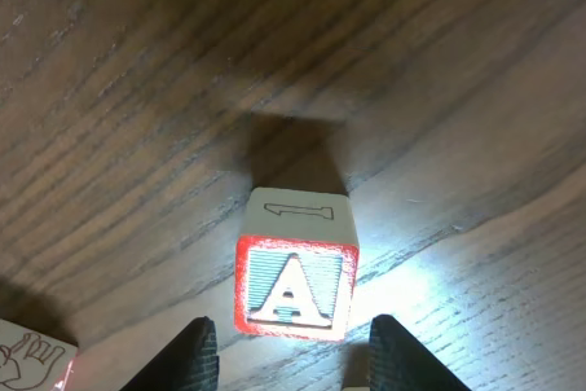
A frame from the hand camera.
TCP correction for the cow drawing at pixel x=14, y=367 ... 9 centimeters left; 4 centimeters down
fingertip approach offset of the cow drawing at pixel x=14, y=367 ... 3 centimeters
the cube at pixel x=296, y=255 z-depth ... 10 centimeters
